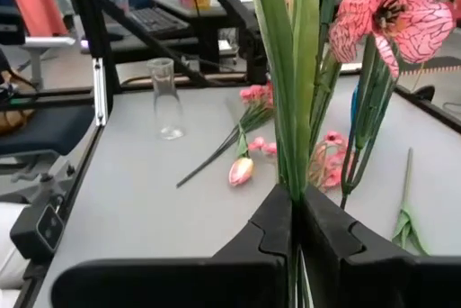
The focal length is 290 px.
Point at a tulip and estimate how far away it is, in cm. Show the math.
Location: (241, 169)
Opposite edges: (234, 185), (248, 158)
Span in pixels = sqrt((248 - 234)^2 + (185 - 158)^2) = 30 px
Real span: about 5.0 cm
Distance = focal length * real span / span in pixels = 290 * 5.0 / 30 = 48.3 cm
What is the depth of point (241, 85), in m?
0.826
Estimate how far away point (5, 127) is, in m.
1.208
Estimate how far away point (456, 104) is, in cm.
326.9
